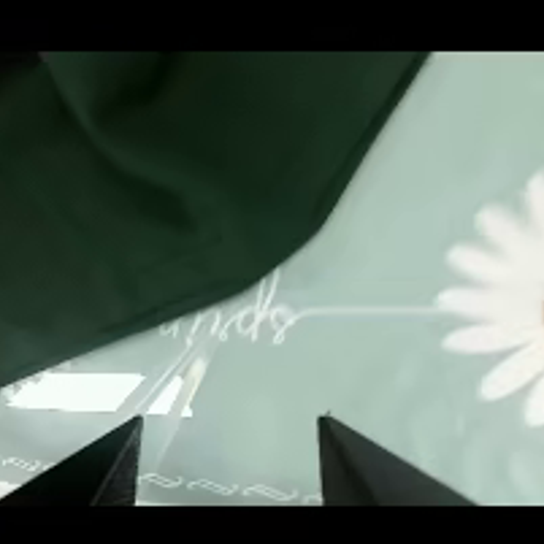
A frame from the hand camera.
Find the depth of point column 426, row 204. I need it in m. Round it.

0.27 m

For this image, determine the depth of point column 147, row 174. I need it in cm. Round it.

29 cm

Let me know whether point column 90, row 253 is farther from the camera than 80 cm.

nope

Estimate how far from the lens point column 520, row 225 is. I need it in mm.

264 mm

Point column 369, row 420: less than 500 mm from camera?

yep

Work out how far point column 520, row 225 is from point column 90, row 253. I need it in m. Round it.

0.21 m

